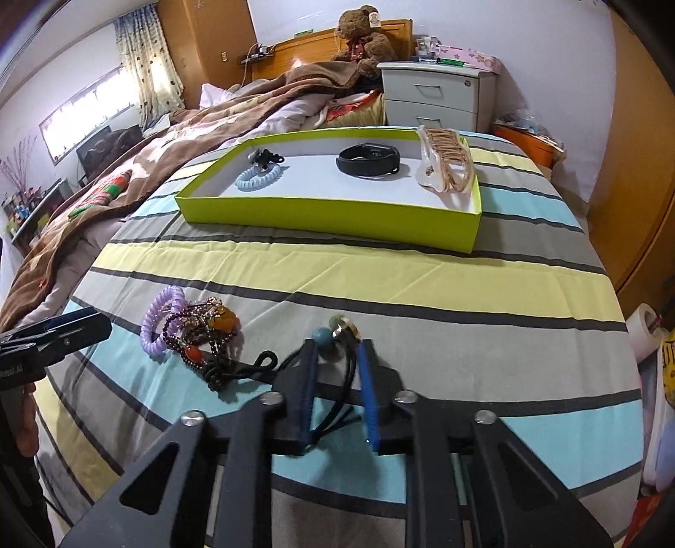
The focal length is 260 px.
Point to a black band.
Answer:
[368,159]

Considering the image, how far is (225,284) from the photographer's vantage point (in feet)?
0.582

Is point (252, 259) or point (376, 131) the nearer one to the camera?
point (252, 259)

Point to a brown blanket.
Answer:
(156, 163)

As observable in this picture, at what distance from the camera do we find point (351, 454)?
0.323 feet

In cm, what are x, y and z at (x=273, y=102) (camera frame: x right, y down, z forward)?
(-22.8, -66.5, 76.7)

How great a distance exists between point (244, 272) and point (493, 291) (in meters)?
0.170

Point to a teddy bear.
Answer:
(364, 36)

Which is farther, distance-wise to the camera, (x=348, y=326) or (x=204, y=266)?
(x=204, y=266)

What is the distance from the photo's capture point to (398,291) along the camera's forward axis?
0.152 metres

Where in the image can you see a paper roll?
[643, 331]

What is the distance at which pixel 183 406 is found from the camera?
0.397ft

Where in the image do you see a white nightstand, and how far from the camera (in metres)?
[438, 95], 0.709 metres

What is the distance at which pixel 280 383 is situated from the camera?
0.287 ft

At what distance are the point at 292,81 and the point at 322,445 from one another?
1332 mm

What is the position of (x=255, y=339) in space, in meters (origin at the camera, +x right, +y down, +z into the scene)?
(-0.047, 0.033, 0.145)

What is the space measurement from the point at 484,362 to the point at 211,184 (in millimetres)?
315

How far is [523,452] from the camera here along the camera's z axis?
0.046 meters

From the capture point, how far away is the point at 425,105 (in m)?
0.774

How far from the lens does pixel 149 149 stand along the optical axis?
86.1cm

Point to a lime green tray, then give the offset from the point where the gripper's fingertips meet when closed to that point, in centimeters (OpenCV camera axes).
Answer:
[329,217], offset (-0.5, -8.3, 4.8)

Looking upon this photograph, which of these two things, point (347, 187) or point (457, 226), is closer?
point (457, 226)

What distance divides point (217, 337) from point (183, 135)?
4.403 feet
